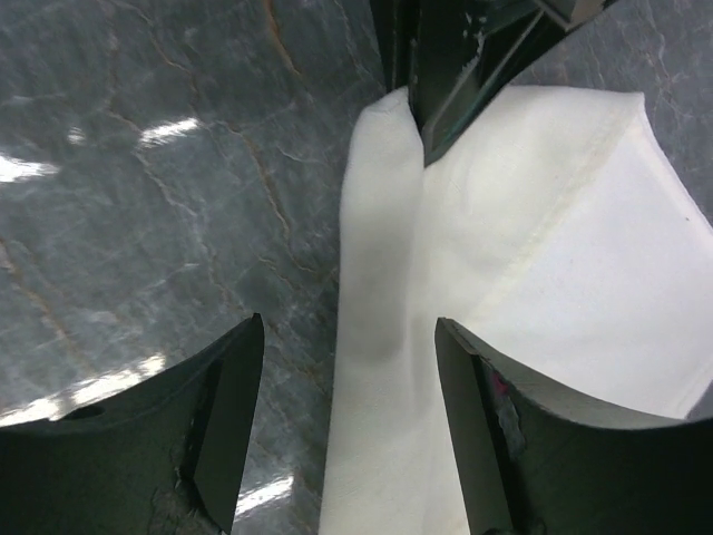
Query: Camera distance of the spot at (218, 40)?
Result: 0.162 metres
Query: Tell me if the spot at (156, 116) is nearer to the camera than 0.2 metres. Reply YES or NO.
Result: YES
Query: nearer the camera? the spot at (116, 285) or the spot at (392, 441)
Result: the spot at (116, 285)
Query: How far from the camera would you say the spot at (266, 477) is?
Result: 0.187 metres
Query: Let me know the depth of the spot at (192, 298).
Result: 0.170 metres
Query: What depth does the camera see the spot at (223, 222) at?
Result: 0.170 metres
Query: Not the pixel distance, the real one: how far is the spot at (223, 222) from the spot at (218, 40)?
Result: 0.068 metres
